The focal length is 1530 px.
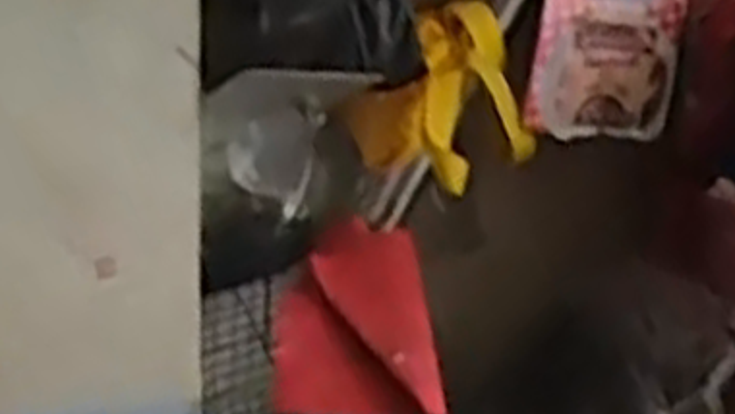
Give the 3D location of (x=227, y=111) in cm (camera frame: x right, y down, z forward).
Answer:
(-9.8, -6.7, 107.7)

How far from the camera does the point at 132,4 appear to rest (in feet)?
3.601

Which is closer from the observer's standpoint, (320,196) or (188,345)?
(188,345)

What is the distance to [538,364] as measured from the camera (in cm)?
129.1

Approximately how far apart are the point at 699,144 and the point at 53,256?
1.895 ft

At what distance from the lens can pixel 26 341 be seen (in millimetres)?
1012

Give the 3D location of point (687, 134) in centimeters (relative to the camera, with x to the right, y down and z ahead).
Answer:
(27.3, -6.1, 129.1)

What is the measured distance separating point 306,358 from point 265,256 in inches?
6.68

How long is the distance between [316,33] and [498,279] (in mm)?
308

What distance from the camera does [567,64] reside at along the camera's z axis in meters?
1.225

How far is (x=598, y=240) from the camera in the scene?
1.292 m

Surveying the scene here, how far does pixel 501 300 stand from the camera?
4.213 feet

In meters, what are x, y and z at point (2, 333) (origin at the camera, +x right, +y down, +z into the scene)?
(-0.233, 0.081, 1.002)

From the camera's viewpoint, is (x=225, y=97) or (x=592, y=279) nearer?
(x=225, y=97)

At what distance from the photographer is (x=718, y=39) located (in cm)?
128.8

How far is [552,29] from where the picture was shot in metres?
1.213

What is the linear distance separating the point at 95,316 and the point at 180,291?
67 mm

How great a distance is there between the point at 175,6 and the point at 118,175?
0.642 feet

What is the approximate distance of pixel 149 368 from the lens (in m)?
1.077

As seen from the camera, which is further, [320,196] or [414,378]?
[320,196]

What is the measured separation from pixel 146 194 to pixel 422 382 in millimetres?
229
